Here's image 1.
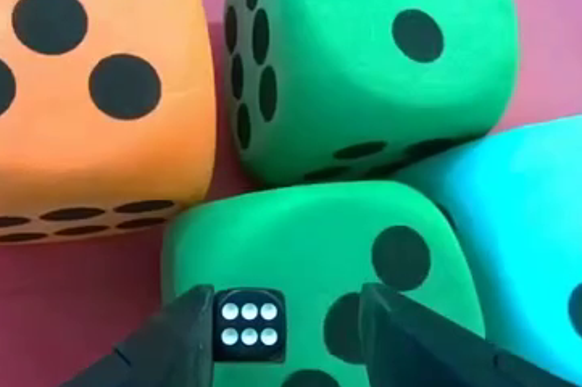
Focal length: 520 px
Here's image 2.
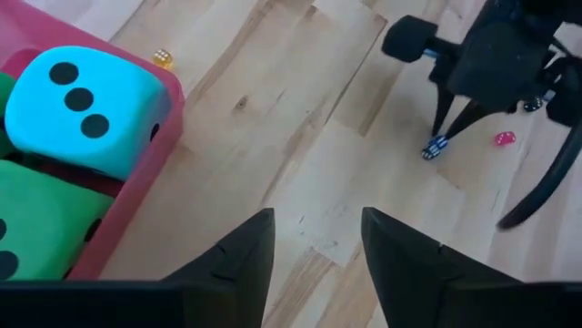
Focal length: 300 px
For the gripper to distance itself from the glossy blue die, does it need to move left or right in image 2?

right

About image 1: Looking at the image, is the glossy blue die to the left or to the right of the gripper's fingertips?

right

